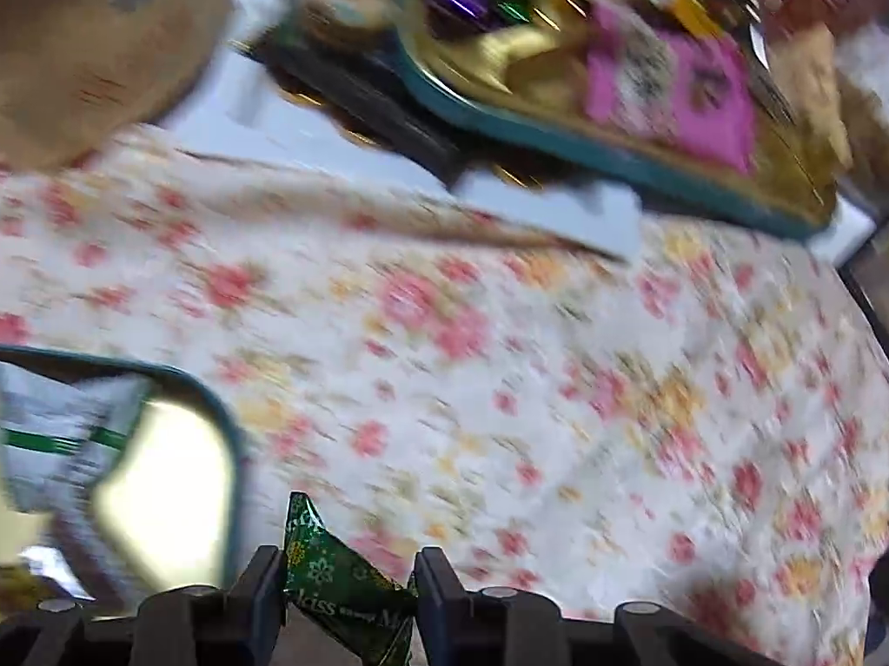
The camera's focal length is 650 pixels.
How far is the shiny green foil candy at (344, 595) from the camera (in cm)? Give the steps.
Physical size ≈ 1.9 cm
Edges: (315, 622), (375, 568)
Apparent size = √((375 - 315)² + (622 - 568)²) = 81 px
Depth = focal length · physical size / apparent size = 650 · 1.9 / 81 = 15.2 cm
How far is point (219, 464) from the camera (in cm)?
26.2
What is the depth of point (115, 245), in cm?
27.5
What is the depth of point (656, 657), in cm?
7.7
